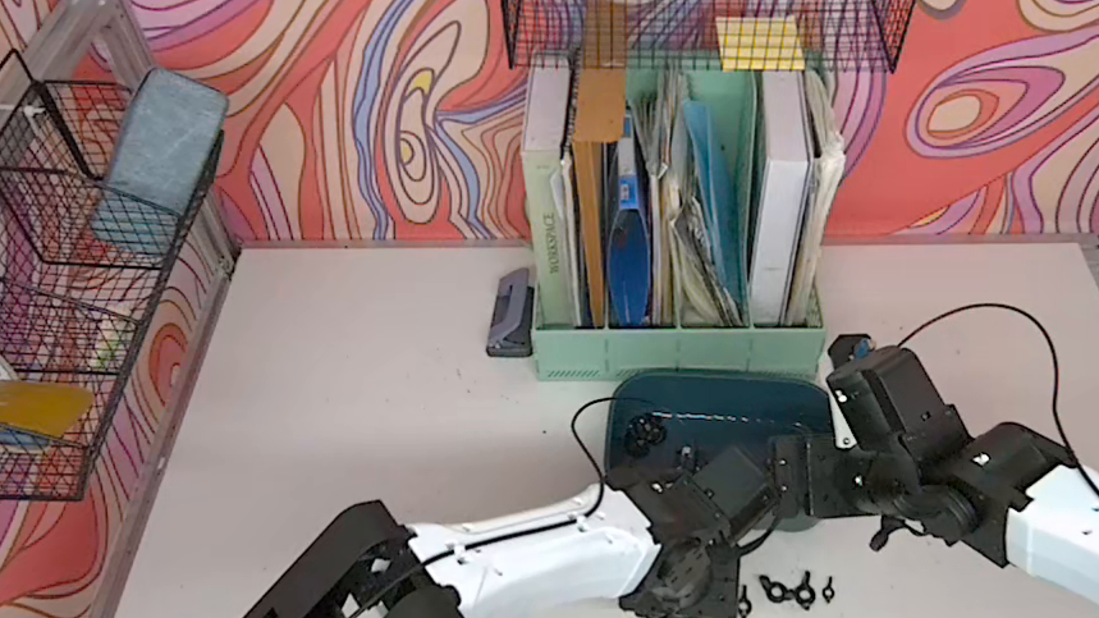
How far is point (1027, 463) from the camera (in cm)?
59.2
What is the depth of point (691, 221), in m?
0.946
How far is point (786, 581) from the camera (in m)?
0.930
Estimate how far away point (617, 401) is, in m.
0.991
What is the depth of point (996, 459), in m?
0.596
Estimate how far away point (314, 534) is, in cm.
50.2
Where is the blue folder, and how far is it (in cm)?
(630, 259), 102.3 cm
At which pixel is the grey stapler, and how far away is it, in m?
(511, 333), 1.084 m
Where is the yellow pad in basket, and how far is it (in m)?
(32, 407), 0.682 m
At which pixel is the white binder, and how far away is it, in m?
(782, 151), 0.938 m
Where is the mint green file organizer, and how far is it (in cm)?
(687, 247), 96.5 cm
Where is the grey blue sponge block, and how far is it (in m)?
(168, 140), 0.822 m
